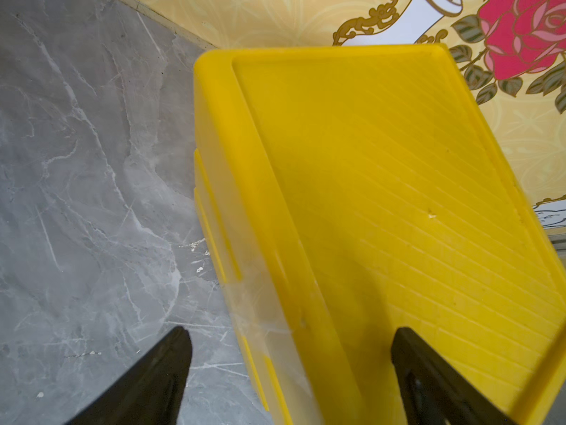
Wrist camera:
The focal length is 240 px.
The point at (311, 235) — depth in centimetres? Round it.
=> 10 cm
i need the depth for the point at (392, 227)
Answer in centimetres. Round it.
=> 12 cm
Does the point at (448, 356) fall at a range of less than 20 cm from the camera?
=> Yes
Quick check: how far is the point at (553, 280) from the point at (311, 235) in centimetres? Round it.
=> 17 cm
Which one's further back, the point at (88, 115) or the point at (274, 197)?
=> The point at (88, 115)
